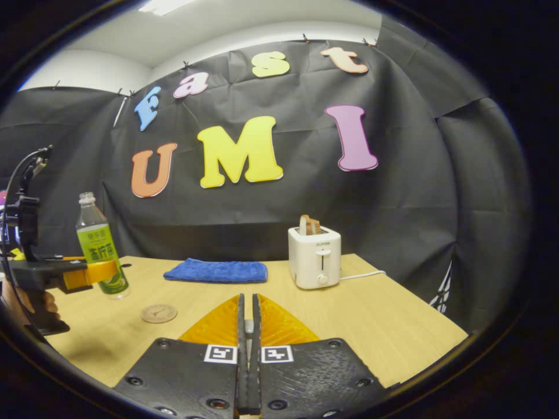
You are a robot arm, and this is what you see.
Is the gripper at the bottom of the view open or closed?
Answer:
Almost fully closed
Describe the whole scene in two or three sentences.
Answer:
A wooden-topped table stands in front of a black fabric backdrop decorated with colourful letters. On the table are a white toaster with bread in it, a blue towel, a round coaster and a bottle with a green label. A black and orange gripper is at the bottom of the view, and another device is held at the left edge.
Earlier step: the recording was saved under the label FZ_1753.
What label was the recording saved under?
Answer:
The recording was saved under the label FZ_1753.
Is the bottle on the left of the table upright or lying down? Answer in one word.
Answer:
Upright
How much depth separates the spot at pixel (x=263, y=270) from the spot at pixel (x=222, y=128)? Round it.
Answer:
16cm
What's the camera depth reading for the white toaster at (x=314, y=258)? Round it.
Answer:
45cm
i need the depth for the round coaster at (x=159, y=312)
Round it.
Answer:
30cm
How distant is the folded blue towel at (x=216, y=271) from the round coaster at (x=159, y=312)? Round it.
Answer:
27cm
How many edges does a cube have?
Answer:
Twelve edges
